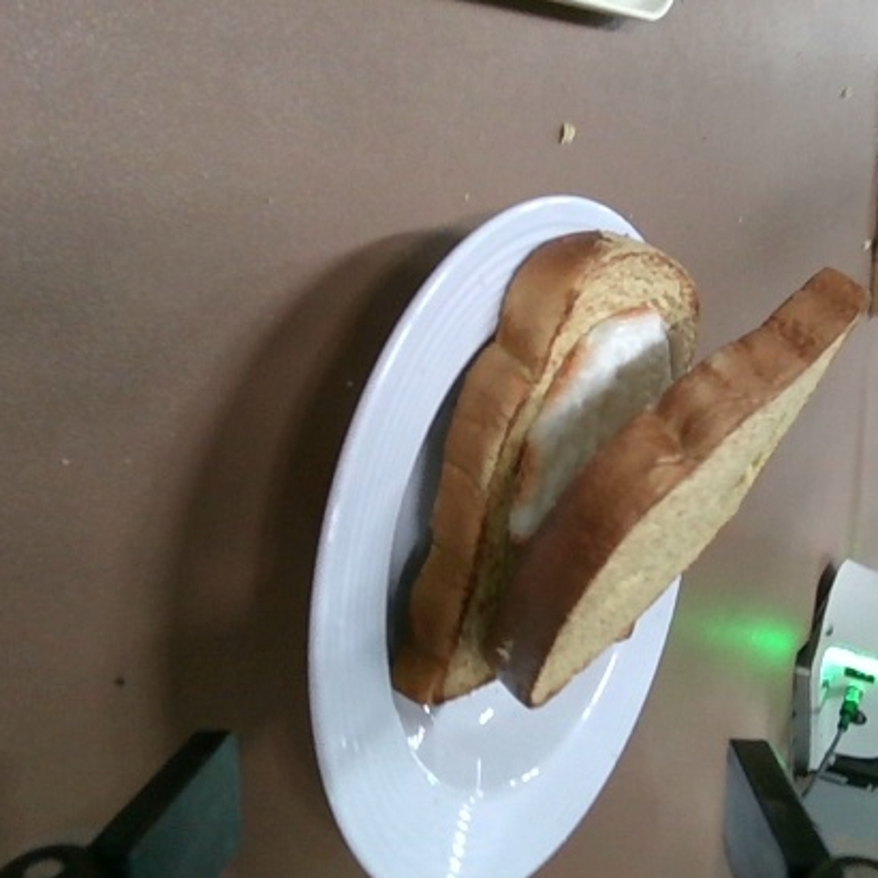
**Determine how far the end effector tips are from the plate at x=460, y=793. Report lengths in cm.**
9.4

